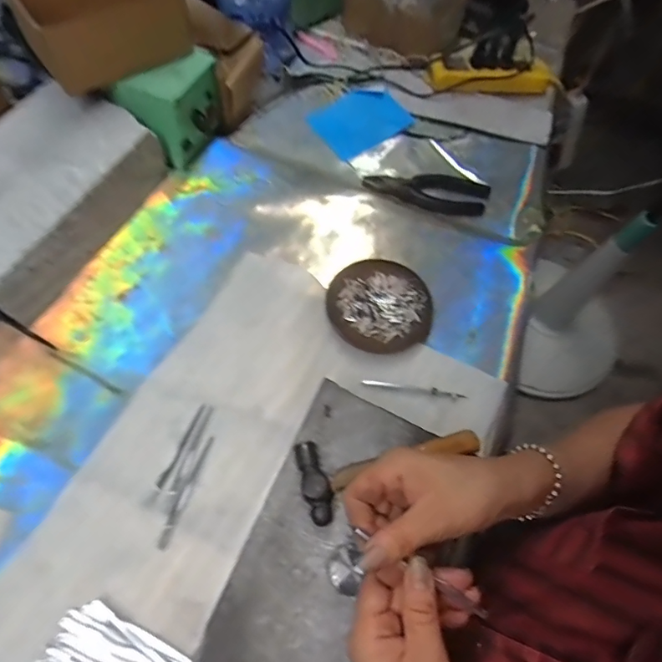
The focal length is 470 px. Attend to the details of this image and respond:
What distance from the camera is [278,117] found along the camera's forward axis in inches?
26.75

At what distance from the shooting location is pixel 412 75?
0.716m

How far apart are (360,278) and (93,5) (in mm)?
403

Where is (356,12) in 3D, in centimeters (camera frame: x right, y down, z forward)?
(4.2, -52.5, 78.2)

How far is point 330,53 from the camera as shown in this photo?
74.4cm

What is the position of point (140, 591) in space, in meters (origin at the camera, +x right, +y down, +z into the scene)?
(-0.163, 0.222, 0.403)

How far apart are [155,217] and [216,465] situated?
0.310 meters

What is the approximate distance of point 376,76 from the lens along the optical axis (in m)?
0.717

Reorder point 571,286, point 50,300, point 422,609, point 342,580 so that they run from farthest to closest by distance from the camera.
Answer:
point 571,286 > point 50,300 > point 342,580 > point 422,609

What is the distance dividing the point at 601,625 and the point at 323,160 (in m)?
0.557

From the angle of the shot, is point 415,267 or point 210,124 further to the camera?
point 210,124

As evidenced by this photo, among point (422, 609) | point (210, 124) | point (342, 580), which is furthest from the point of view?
point (210, 124)

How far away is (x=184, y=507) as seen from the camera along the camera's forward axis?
0.427 metres

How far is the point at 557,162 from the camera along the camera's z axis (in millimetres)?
1124

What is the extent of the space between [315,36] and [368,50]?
0.090 m

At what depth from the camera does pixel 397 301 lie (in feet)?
1.743

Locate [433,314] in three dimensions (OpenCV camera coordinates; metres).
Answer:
(0.115, -0.018, 0.532)

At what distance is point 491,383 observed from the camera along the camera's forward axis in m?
0.497

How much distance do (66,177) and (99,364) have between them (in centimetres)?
19.7

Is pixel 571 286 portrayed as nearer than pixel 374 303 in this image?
No

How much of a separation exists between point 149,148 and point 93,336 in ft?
0.734

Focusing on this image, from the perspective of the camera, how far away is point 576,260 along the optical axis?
1258 millimetres
